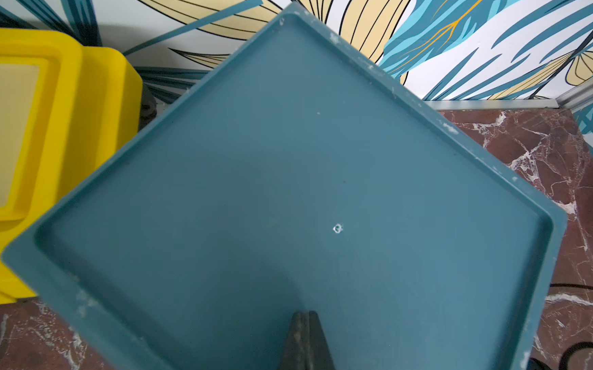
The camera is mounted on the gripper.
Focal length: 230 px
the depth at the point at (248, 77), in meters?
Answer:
Roughly 0.135 meters from the viewpoint.
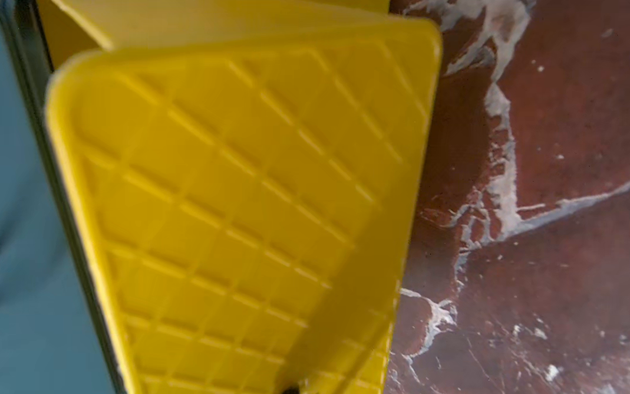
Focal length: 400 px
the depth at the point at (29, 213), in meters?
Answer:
Roughly 0.134 meters from the viewpoint.
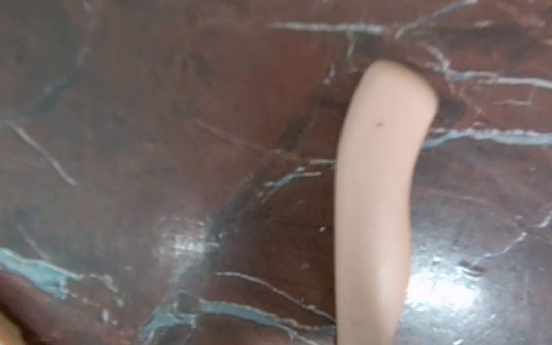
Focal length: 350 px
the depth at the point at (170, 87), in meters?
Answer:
Roughly 0.081 meters from the viewpoint.
